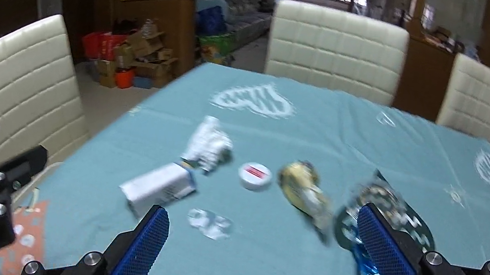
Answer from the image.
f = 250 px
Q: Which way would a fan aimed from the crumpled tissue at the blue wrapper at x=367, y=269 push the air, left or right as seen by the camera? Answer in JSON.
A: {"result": "right"}
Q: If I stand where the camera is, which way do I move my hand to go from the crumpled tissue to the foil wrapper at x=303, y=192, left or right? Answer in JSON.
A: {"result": "right"}
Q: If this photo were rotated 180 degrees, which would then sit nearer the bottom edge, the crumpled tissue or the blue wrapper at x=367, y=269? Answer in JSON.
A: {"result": "the crumpled tissue"}
